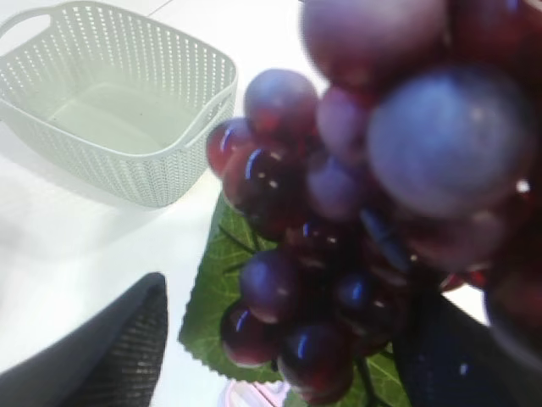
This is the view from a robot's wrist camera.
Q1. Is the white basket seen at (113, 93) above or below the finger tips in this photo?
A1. In the photo, the white basket seen at (113, 93) is above the finger tips.

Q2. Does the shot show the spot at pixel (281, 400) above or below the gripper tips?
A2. The spot at pixel (281, 400) appears below the gripper tips in the shot.

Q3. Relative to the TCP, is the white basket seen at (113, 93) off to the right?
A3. no

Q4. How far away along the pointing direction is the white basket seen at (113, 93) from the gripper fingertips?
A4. 0.374 metres from the fingertips.

